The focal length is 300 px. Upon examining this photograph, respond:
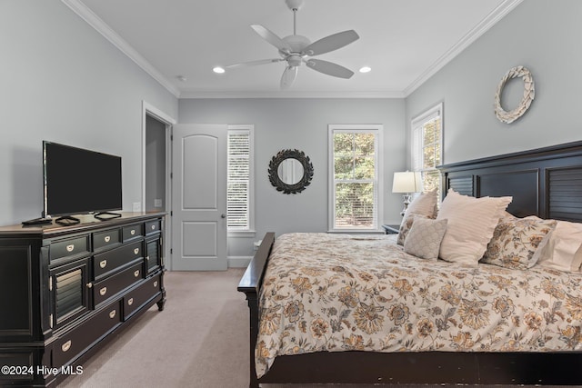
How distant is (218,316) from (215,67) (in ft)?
9.84

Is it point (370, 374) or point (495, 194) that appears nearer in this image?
point (370, 374)

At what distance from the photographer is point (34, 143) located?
2.14 m

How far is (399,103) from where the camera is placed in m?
4.88

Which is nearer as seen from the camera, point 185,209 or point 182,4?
point 182,4

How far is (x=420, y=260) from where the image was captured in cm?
208

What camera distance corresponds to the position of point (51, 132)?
7.51ft

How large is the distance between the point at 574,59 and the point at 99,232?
139 inches

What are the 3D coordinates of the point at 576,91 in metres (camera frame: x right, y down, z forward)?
(1.92, -0.69, 1.98)

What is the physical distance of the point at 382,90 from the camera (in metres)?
4.76

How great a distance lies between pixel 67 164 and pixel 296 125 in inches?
132

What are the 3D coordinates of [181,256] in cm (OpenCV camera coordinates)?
(-172, 99, 464)

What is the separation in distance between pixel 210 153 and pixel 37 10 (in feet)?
8.63

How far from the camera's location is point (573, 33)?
201cm

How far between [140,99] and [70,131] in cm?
131

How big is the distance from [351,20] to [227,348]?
10.2ft

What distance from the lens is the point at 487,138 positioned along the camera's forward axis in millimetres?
2867

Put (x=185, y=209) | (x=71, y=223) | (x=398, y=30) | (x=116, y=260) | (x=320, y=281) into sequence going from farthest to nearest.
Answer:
(x=185, y=209) → (x=398, y=30) → (x=116, y=260) → (x=71, y=223) → (x=320, y=281)

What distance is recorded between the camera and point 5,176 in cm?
193

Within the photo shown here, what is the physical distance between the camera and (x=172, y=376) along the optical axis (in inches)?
78.6

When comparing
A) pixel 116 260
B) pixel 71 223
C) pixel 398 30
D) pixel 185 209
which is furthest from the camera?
pixel 185 209

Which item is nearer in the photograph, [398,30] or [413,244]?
[413,244]

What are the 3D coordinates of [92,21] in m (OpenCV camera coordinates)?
(-1.83, -1.59, 2.72)
